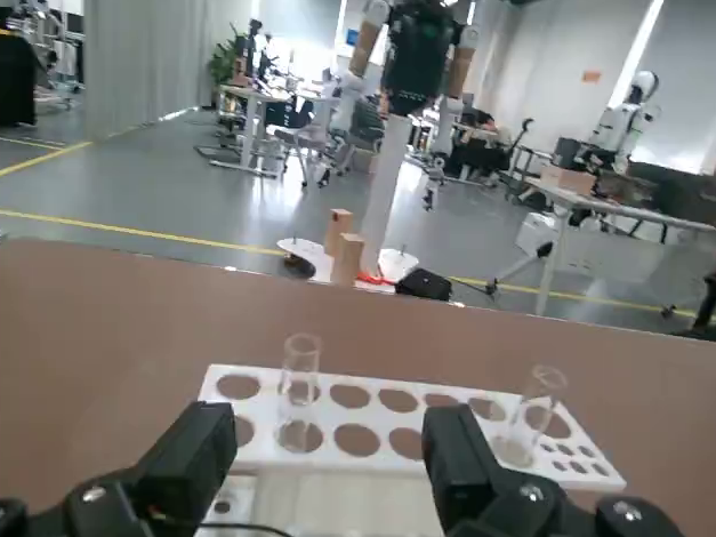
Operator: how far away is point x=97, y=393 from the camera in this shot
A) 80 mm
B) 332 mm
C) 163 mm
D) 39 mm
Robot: B
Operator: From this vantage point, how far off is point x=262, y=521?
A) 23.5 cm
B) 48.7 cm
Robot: A
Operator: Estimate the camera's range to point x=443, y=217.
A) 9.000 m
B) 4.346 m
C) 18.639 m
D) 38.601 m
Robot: B
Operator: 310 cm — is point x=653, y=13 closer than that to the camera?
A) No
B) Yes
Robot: A
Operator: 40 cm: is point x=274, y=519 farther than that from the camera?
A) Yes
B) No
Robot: B
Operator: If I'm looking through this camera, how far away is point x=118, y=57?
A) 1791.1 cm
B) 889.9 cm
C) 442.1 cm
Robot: C
